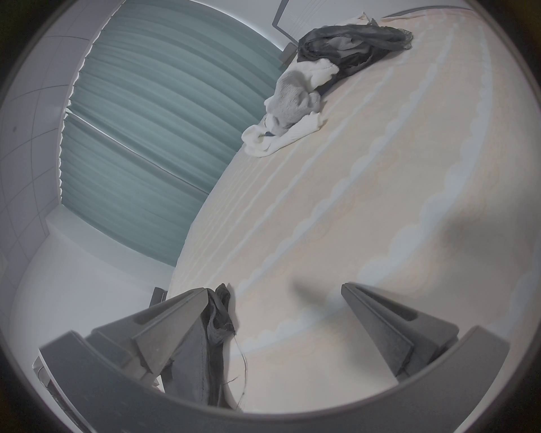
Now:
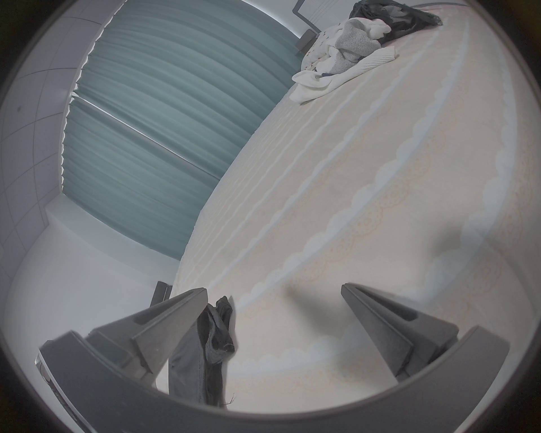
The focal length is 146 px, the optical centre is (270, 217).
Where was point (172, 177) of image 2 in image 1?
[164, 191]
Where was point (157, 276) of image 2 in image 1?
[154, 282]
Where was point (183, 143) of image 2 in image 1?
[173, 160]
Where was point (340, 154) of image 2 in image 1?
[237, 253]
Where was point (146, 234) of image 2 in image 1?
[142, 243]
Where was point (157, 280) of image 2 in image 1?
[154, 286]
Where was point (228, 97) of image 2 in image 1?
[212, 115]
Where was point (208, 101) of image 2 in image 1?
[194, 120]
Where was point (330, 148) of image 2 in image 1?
[238, 242]
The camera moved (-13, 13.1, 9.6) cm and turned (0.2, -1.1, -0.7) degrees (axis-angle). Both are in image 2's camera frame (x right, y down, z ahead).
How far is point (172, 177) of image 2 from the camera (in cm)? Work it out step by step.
In image 1: (164, 191)
Lens distortion: too large to triangulate
Depth by eye ~ 142.9 cm
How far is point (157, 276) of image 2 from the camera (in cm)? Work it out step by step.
In image 1: (154, 282)
Lens distortion: too large to triangulate
Depth by eye ~ 176.0 cm
